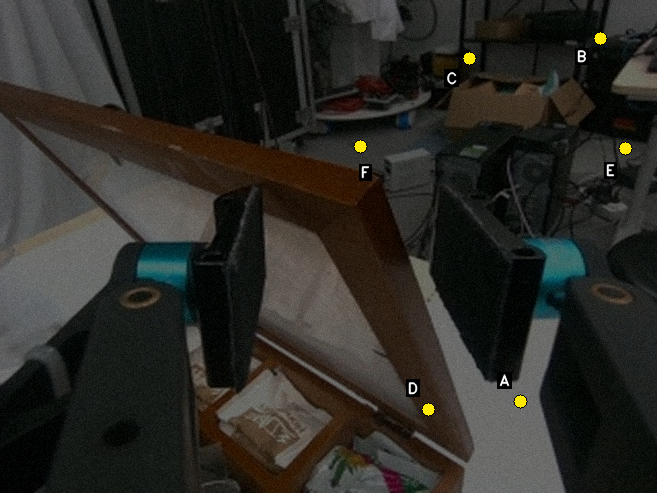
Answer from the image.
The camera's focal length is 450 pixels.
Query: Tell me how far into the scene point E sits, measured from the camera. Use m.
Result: 2.30
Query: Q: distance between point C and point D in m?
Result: 3.15
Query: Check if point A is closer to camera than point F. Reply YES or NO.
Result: YES
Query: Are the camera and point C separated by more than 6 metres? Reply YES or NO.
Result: NO
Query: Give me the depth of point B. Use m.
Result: 2.51
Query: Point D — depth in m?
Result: 0.19
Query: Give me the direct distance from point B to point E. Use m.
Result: 0.70
